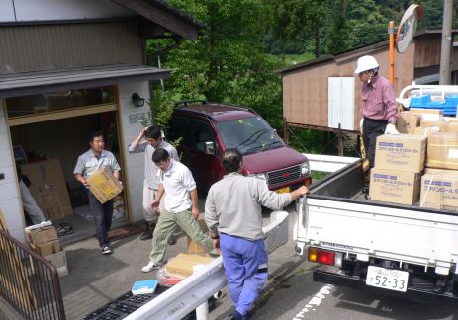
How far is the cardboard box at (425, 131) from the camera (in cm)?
599.6
